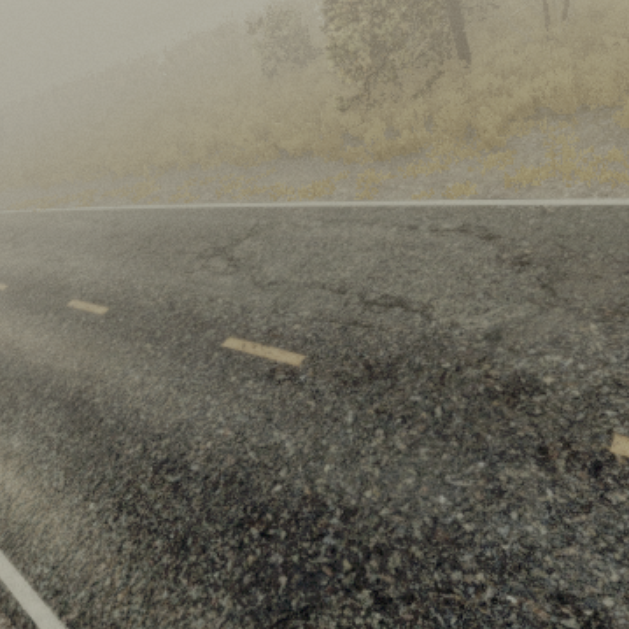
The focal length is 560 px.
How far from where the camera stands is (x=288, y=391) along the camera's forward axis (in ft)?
21.7

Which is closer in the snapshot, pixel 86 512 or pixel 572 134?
pixel 86 512

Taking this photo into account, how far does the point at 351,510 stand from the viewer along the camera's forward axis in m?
5.12

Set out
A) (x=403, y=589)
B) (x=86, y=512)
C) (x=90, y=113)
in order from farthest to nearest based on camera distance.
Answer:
(x=90, y=113)
(x=86, y=512)
(x=403, y=589)

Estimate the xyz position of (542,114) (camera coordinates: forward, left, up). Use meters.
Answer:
(10.00, -4.13, 3.65)

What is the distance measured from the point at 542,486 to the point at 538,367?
1.28 metres

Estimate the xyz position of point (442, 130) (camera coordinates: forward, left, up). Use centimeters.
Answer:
(1118, -259, 376)

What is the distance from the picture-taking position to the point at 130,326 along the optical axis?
942cm

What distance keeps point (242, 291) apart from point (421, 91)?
279 inches

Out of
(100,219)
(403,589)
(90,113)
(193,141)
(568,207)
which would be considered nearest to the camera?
(403,589)

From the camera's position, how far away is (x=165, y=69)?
96.1 feet

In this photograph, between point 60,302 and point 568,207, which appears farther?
point 60,302

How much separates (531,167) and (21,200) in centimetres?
2019

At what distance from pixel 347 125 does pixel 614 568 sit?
10944 millimetres

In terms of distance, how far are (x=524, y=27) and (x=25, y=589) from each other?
14967 mm

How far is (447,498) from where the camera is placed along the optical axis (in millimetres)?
4835

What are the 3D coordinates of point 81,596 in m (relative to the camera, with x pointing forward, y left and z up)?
(5.73, 2.31, -2.77)

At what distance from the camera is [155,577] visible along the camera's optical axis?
18.1 ft

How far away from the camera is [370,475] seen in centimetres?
531

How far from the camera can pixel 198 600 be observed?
202 inches

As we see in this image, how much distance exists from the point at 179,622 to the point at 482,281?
15.6ft

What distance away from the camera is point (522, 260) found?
6.80m

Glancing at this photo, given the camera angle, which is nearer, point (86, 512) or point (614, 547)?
point (614, 547)
